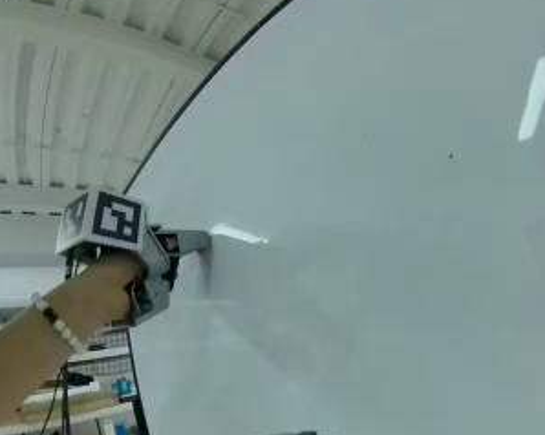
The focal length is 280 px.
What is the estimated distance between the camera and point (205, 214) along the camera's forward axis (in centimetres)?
45.8

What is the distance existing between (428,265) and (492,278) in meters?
0.054

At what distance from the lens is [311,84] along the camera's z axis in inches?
13.81

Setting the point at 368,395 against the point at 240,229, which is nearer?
the point at 368,395

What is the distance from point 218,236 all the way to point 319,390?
0.263 metres

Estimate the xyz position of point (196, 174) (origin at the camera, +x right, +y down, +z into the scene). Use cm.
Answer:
(-13.4, -7.8, 50.6)

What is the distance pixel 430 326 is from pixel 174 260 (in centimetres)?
32.6

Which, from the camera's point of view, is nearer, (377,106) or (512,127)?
(512,127)

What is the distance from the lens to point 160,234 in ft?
1.133

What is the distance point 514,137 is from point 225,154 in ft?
1.247

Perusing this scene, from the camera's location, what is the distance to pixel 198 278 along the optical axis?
44.5cm

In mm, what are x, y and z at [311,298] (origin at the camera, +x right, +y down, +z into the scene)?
(41, 86, 283)

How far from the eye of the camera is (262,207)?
36.5cm

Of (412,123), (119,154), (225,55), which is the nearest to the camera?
(412,123)

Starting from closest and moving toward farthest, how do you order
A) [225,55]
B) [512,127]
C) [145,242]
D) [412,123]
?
1. [512,127]
2. [412,123]
3. [145,242]
4. [225,55]

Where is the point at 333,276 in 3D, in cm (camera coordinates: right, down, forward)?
(6.2, 5.9, 27.1)

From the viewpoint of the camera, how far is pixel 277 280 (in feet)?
1.059

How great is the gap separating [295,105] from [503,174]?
10.22 inches

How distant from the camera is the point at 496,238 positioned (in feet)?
0.575

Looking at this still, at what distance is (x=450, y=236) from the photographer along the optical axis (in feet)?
0.659

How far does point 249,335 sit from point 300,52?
0.394 meters

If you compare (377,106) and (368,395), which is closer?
(368,395)

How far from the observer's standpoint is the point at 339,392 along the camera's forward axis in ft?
0.771
